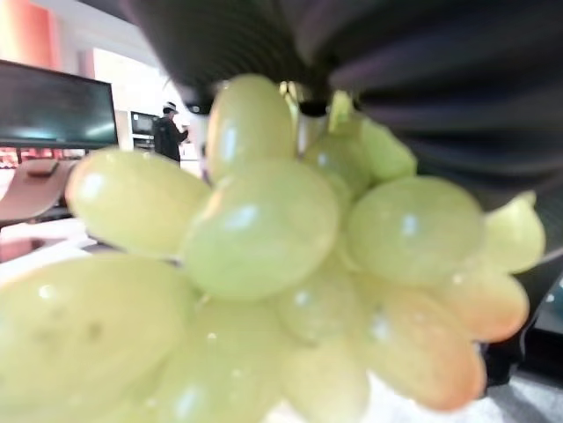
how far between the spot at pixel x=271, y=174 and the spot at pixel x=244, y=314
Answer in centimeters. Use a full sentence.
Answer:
Measured point to point, the spot at pixel x=271, y=174 and the spot at pixel x=244, y=314 are 3.8 cm apart.
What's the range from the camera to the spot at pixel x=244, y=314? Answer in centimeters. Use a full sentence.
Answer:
The spot at pixel x=244, y=314 sits 7.5 cm from the camera.
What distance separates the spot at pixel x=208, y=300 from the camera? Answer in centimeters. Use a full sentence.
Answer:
Looking through the camera, the spot at pixel x=208, y=300 is about 7.6 cm away.
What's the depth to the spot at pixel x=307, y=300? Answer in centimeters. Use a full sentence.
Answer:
The range from the camera to the spot at pixel x=307, y=300 is 7.6 cm.
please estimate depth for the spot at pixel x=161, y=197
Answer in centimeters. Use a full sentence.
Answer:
The range from the camera to the spot at pixel x=161, y=197 is 7.2 cm.
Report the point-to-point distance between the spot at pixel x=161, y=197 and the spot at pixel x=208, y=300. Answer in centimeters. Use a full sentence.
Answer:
The spot at pixel x=161, y=197 and the spot at pixel x=208, y=300 sit about 3.0 cm from each other.
